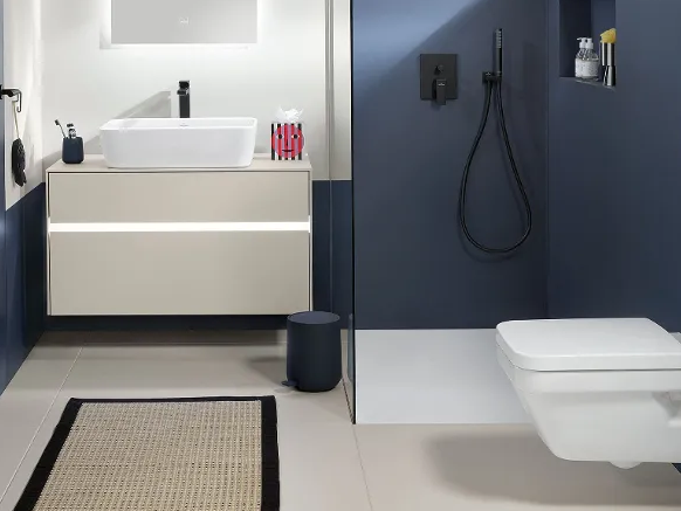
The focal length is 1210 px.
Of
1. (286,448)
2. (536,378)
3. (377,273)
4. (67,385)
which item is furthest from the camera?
(377,273)

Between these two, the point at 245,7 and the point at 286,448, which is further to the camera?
the point at 245,7

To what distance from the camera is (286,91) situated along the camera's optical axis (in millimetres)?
5194

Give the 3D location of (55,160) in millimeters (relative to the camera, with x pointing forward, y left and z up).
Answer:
(5136, 1214, 404)

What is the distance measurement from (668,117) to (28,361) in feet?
8.77

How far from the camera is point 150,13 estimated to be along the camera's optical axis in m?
5.09

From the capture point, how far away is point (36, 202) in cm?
500

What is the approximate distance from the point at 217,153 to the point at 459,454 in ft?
5.45

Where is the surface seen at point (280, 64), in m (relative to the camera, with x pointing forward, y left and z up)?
(5.17, 0.26, 0.82)

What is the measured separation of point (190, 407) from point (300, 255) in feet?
2.94

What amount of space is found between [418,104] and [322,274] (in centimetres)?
84

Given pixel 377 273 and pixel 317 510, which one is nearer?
pixel 317 510

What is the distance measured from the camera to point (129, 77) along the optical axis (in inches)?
203

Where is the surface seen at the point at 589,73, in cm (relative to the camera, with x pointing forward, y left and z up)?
(458, -94, 69)

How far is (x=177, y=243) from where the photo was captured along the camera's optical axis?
4.83 meters

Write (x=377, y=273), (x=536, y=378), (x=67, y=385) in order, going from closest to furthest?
(x=536, y=378), (x=67, y=385), (x=377, y=273)

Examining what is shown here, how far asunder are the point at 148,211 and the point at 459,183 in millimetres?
1360

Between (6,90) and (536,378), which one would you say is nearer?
(536,378)

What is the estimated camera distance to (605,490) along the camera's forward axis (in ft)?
11.4

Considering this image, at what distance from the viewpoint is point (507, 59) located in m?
5.17

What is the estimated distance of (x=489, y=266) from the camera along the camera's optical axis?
209 inches

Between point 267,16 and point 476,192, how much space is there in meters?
1.17

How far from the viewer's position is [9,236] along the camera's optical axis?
447cm
